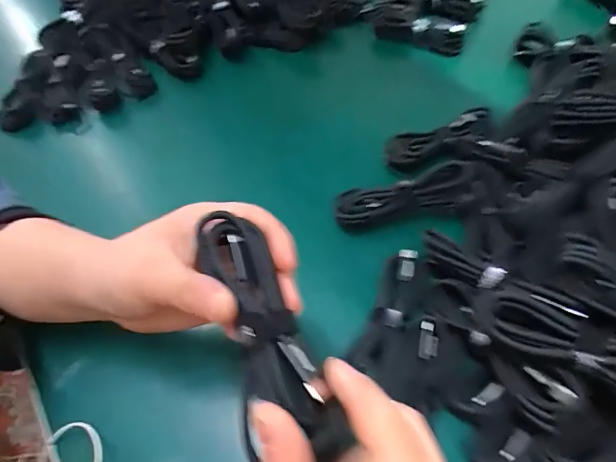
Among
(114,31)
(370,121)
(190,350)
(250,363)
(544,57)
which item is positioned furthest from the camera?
(370,121)

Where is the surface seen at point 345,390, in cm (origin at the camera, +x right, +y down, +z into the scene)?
(1.3, 5.7, 13.8)

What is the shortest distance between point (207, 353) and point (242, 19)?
355 millimetres

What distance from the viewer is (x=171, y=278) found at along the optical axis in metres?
0.18

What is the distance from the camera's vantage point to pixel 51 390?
266 millimetres

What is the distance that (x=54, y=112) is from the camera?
1.358 ft

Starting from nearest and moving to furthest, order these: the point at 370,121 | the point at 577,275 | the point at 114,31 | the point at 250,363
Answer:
the point at 250,363 → the point at 577,275 → the point at 114,31 → the point at 370,121

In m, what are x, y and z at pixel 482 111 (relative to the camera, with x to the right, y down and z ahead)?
(0.167, -0.114, 0.373)

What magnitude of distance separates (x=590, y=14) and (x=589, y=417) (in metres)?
0.57

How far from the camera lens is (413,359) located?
249 mm

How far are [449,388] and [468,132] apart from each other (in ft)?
0.77

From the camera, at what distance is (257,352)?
0.16 metres

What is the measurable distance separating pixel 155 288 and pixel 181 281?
0.01 meters

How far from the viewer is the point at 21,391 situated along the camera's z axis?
14.32 inches

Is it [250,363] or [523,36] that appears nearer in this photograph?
[250,363]

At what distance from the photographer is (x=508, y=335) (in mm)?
213

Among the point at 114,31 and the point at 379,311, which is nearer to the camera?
the point at 379,311

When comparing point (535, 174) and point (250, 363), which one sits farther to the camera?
point (535, 174)

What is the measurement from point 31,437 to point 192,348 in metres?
0.20

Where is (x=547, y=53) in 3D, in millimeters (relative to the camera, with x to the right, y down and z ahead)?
(255, -189, 415)

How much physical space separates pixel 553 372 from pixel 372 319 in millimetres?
107

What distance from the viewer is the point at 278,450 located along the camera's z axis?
0.426 ft

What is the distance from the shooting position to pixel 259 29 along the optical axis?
46.4 centimetres
